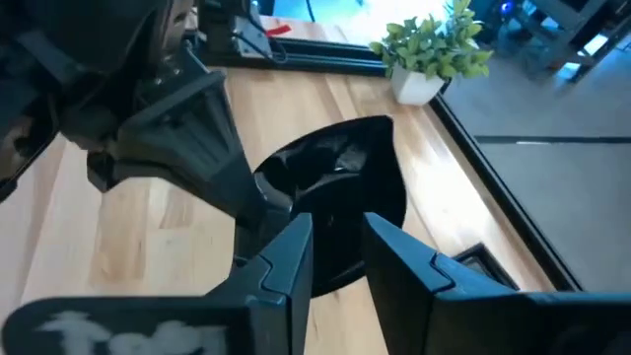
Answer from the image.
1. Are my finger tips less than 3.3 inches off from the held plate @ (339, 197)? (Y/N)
Y
